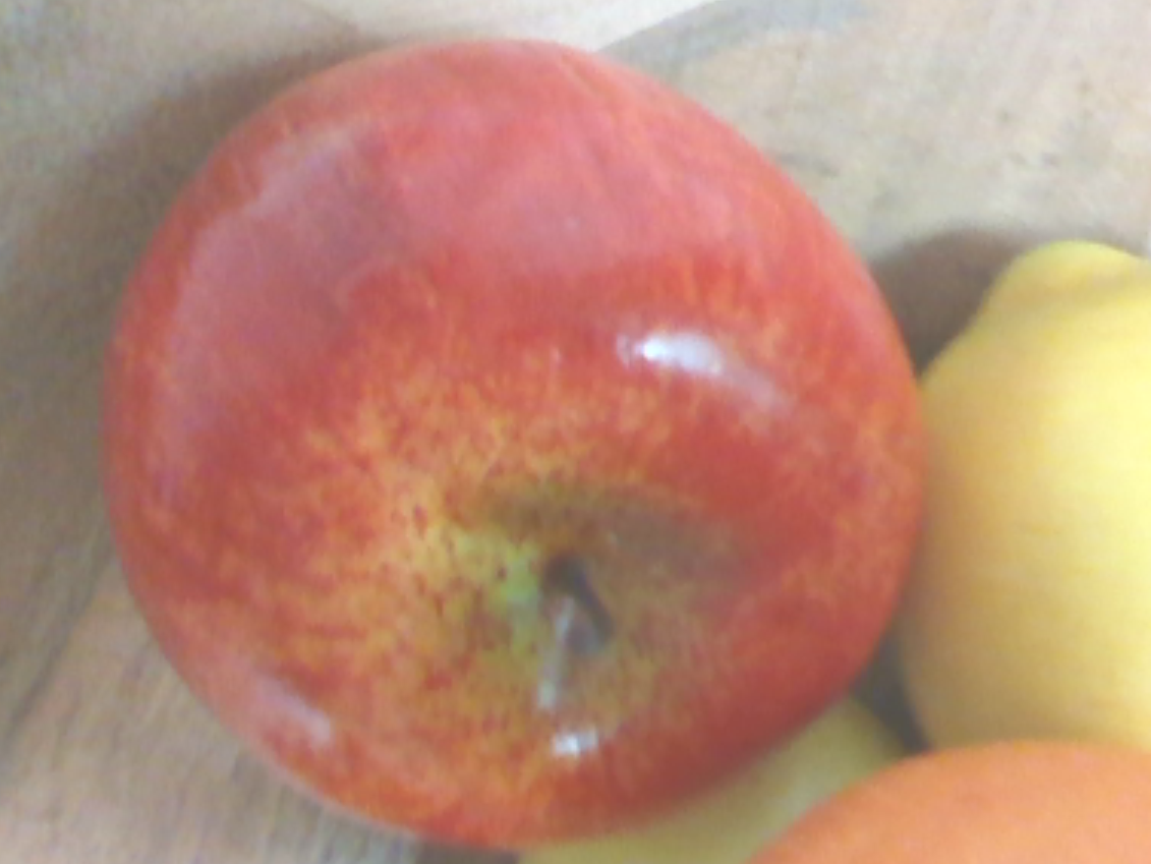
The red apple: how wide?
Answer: 7.2 centimetres
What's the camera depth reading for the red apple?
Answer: 15.4 centimetres
